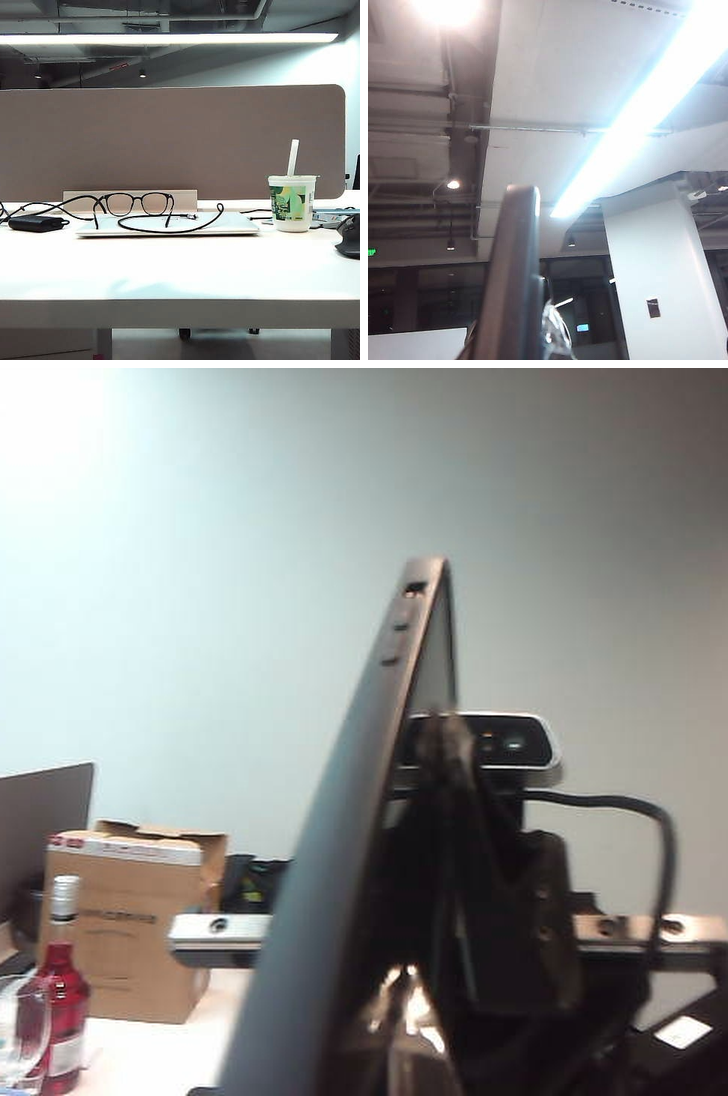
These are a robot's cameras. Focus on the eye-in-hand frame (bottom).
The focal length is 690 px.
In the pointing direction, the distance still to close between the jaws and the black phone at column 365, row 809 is 1.2 centimeters.
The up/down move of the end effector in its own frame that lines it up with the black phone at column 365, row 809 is 2.5 centimeters up.
